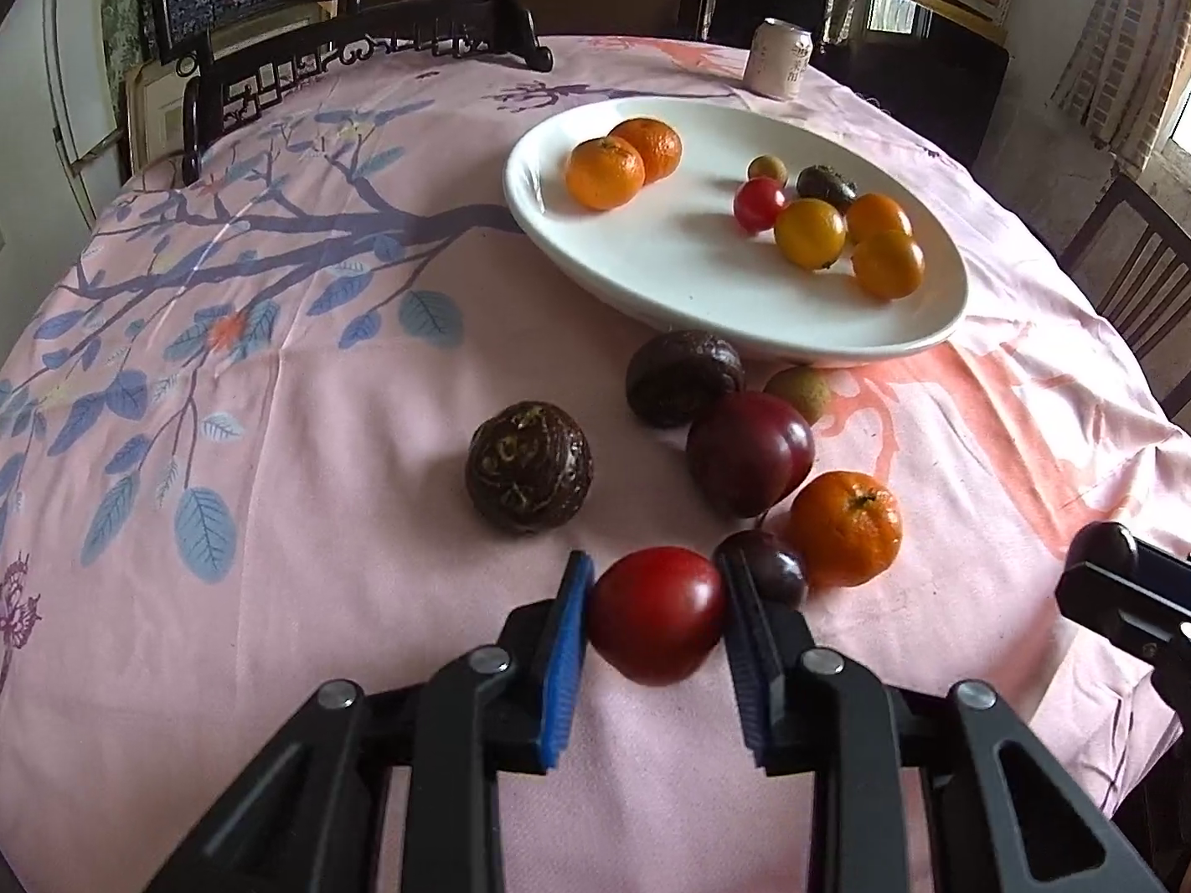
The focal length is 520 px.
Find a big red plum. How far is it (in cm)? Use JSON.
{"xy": [750, 452], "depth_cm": 14.7}
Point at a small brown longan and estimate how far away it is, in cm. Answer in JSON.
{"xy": [801, 392], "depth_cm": 17.7}
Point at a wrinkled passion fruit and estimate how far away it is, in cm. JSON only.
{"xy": [685, 377], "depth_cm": 16.1}
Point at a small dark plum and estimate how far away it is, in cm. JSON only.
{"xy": [775, 568], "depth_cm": 13.5}
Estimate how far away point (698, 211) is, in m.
0.266
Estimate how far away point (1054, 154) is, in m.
1.003
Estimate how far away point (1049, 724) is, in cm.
12.1
